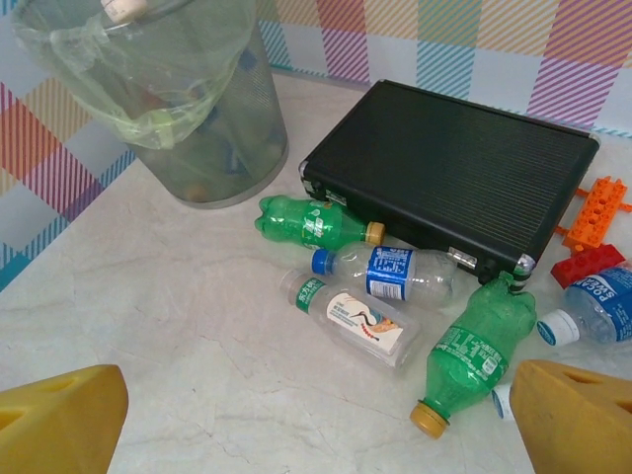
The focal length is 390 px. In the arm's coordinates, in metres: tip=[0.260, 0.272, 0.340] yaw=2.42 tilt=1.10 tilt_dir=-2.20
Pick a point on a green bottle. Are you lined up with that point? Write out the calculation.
Green bottle: at (468, 360)
Going straight down, the gripper lands: below the image
Offset right in the image ~ 0.087 m
Offset up in the image ~ 0.087 m
Image right, in the arm's axes = (cos(yaw), sin(yaw)) = (cos(2.42), sin(2.42)) = (-0.751, 0.661)
Image up, in the arm's axes = (-sin(yaw), cos(yaw)) = (-0.661, -0.751)
Move = offset right * image right + offset up * image up = 0.087 * (-0.751, 0.661) + 0.087 * (-0.661, -0.751) = (-0.123, -0.008) m
New position = tip + move = (0.260, 0.272) + (-0.123, -0.008) = (0.137, 0.264) m
Length of the move = sqrt((-0.123)**2 + (-0.008)**2) = 0.123 m
Lined up (within 0.02 m)? 0.123 >= 0.02, so no
